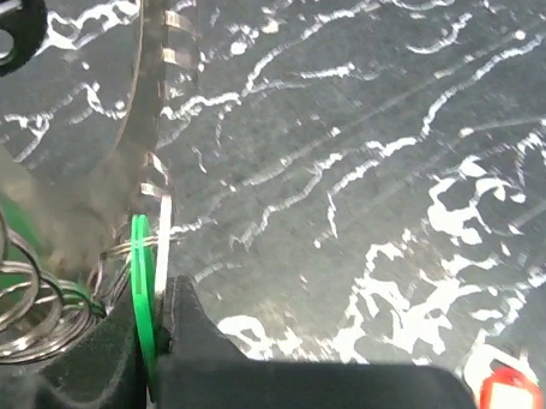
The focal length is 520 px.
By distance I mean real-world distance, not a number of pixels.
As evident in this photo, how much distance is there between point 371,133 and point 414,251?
2.41 inches

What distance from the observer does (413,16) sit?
0.963 ft

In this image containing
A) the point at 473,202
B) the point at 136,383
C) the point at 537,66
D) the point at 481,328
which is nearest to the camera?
the point at 136,383

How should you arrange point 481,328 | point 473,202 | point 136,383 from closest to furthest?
point 136,383 < point 481,328 < point 473,202

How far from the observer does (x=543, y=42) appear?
0.962ft

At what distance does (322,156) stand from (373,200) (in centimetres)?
3.2

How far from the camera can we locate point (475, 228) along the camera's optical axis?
10.02 inches

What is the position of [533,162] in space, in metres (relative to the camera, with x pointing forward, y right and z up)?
(0.269, 0.121, 0.019)

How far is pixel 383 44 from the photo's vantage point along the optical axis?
0.938ft

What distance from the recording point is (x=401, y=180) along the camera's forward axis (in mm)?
260

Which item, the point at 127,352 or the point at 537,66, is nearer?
the point at 127,352

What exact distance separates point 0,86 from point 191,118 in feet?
0.345

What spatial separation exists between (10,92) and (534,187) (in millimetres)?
264

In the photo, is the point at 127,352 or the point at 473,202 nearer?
the point at 127,352

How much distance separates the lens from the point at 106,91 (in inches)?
10.42

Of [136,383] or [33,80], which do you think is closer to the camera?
[136,383]

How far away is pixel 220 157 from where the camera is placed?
257 millimetres

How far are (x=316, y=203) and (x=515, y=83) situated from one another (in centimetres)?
12.0

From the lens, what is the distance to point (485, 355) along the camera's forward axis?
23.4cm

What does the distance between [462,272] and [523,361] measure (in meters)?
0.043

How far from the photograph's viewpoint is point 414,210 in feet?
0.837

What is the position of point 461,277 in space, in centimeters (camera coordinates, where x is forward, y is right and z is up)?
(24.6, 8.2, -3.3)

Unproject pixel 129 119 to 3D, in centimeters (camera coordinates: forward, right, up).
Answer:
(25.9, -7.4, 4.4)
